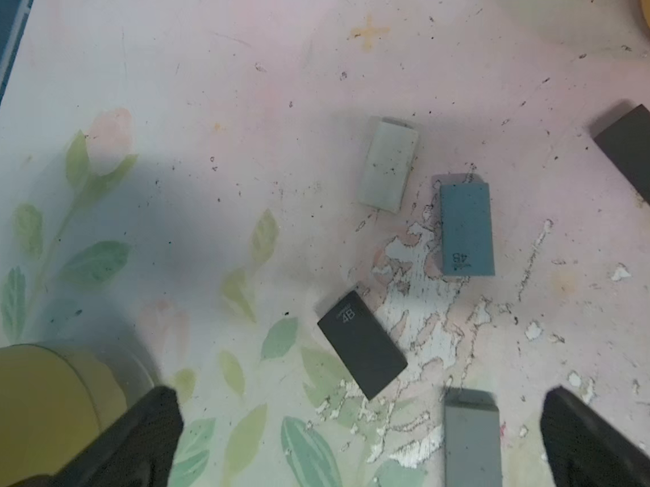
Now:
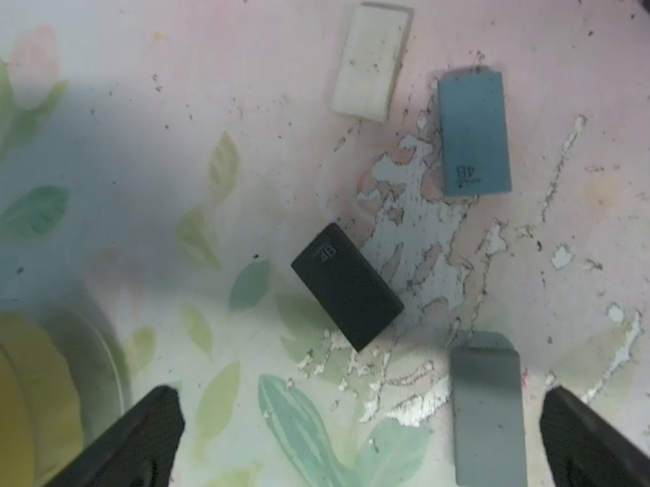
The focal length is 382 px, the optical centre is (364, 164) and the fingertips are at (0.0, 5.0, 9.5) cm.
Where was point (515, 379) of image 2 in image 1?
[495, 430]
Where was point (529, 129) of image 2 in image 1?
[509, 227]
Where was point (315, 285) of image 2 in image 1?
[336, 341]
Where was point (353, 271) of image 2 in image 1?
[368, 330]
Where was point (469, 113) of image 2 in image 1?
[463, 212]
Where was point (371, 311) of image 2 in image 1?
[381, 366]
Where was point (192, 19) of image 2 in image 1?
[246, 115]
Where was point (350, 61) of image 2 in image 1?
[373, 164]
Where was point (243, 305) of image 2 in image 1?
[273, 354]
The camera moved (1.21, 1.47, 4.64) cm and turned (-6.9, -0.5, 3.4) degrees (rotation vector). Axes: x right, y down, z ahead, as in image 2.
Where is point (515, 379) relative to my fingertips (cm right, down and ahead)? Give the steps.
Same point in image 1: (495, 430)
Lens distortion: small, but non-square pixels can throw off triangulation
Estimated depth ≈ 13.8 cm
Right of the camera ≈ 5.4 cm
Down from the camera ≈ 7.2 cm
Offset = (right, down, depth) - fingertips = (5.4, 7.2, 13.8) - (0.0, 5.0, 9.5) = (5.4, 2.2, 4.3) cm
Would the fingertips close on that exact spot? no
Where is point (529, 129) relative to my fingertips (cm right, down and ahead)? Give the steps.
Same point in image 1: (509, 227)
Lens distortion: small, but non-square pixels can throw off triangulation
Estimated depth ≈ 15.1 cm
Right of the camera = (x - centre x) × depth / focal length = (529 - 364) × 15.1 / 382 = 6.5 cm
Down from the camera = (y - centre y) × depth / focal length = (129 - 164) × 15.1 / 382 = -1.4 cm
Offset = (right, down, depth) - fingertips = (6.5, -1.4, 15.1) - (0.0, 5.0, 9.5) = (6.5, -6.4, 5.6) cm
Would the fingertips close on that exact spot? no
